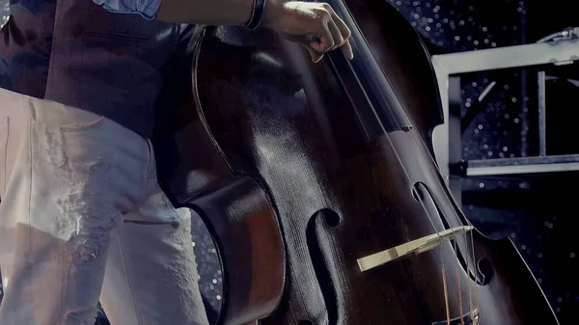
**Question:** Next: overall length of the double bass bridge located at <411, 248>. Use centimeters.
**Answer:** 16.0 cm

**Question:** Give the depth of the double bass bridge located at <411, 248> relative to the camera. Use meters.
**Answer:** 1.521 m

